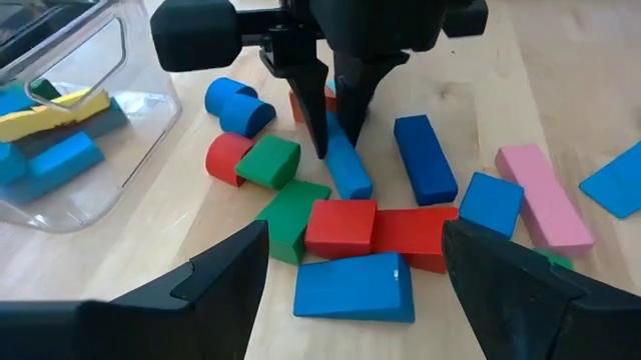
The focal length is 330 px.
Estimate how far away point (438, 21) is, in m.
0.127
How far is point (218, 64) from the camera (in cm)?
15.8
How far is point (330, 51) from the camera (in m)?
0.331
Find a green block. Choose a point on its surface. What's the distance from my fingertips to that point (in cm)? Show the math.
Where the fingertips would meet: pixel (353, 240), depth ≈ 11.0 cm
Green block: pixel (267, 166), depth ≈ 21.5 cm
Ahead = object depth - fingertip depth = 21.5 - 11.0 = 10.5 cm
Right of the fingertips ≈ -4.6 cm
Down from the fingertips ≈ -3.0 cm
Distance = √(ahead² + right² + down²) = √(10.5² + (-4.6)² + (-3.0)²) = 11.8 cm
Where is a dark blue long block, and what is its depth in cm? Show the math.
Position in the image: (353, 288)
Edges: (353, 319), (357, 257)
Span in the image = √((357 - 353)² + (319 - 257)²) = 62 px
Physical span ≈ 3.1 cm
Distance = focal length · physical span / span in the image = 330 · 3.1 / 62 = 16.5 cm
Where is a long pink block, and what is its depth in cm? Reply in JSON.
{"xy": [559, 233], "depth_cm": 17.6}
